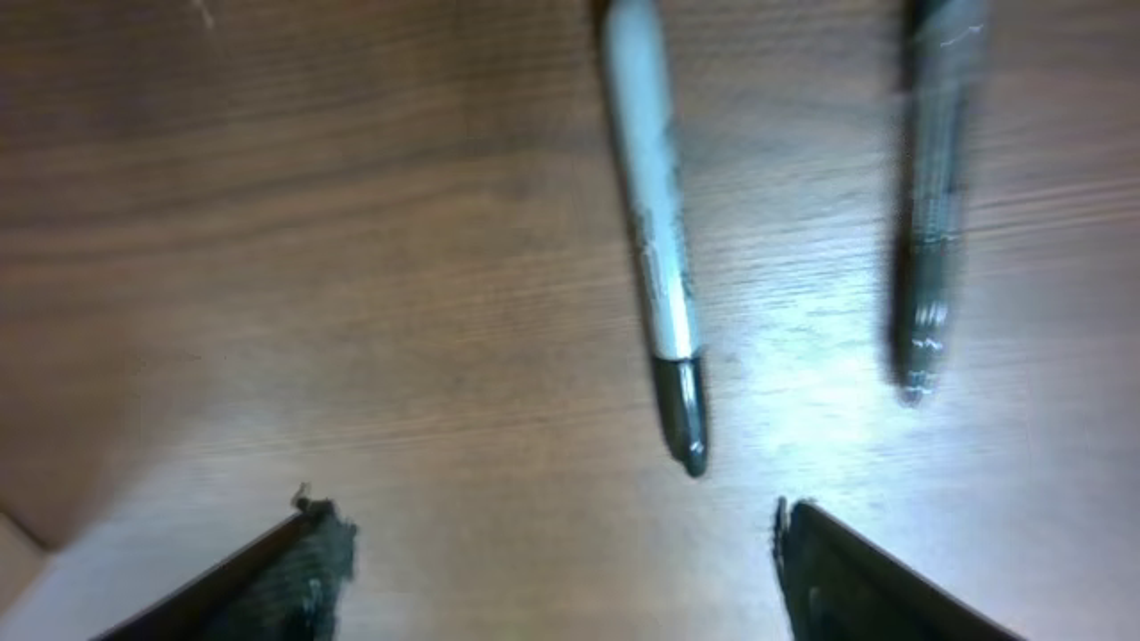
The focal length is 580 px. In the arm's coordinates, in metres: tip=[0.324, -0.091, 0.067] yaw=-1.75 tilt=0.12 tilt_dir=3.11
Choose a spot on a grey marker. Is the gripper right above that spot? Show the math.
Grey marker: at (631, 32)
Where the gripper would land: (561, 300)
Error right in the image ≈ 0.014 m
Error up in the image ≈ 0.067 m
Image right, in the arm's axes = (cos(yaw), sin(yaw)) = (cos(-1.75), sin(-1.75)) = (-0.178, -0.984)
Image up, in the arm's axes = (-sin(yaw), cos(yaw)) = (0.984, -0.178)
Move = error right × image right + error up × image up = 0.014 × (-0.178, -0.984) + 0.067 × (0.984, -0.178) = (0.063, -0.026) m
New position = tip + move = (0.324, -0.091) + (0.063, -0.026) = (0.387, -0.117) m
Length of the move = √(0.063² + (-0.026)²) = 0.068 m
Lined up (within 0.02 m)? 0.068 ≥ 0.02, so no
